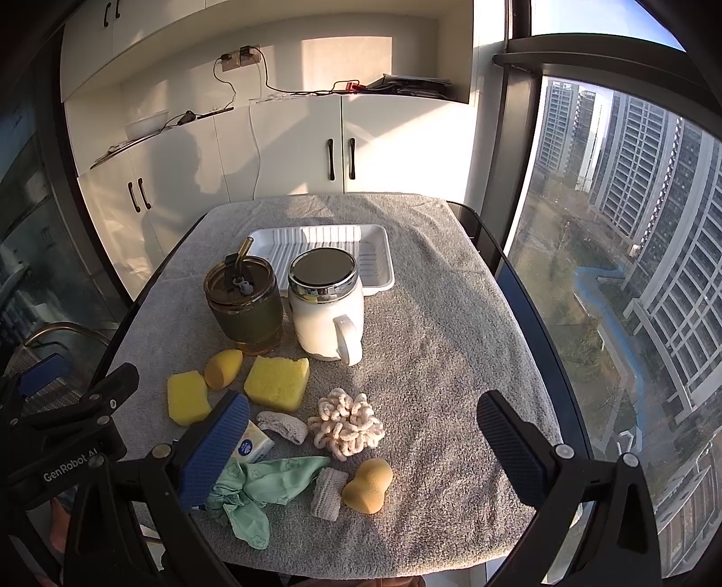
A straight line from the gourd-shaped tan sponge located at (364, 492) to the white mug located at (324, 284) would be 19.9 centimeters long.
The white mug is at a depth of 26.9 centimeters.
In the comparison between the white tray and the gourd-shaped tan sponge located at (364, 492), the closer to the camera is the gourd-shaped tan sponge.
The width across the white mug works out to 8.1 centimeters.
The green cloth located at (244, 488) lies at a distance from the white tray located at (367, 241) of about 46.6 centimeters.
The camera is separated from the green cloth by 20.1 centimeters.
The physical length of the white mug comes to roughly 13.6 centimeters.
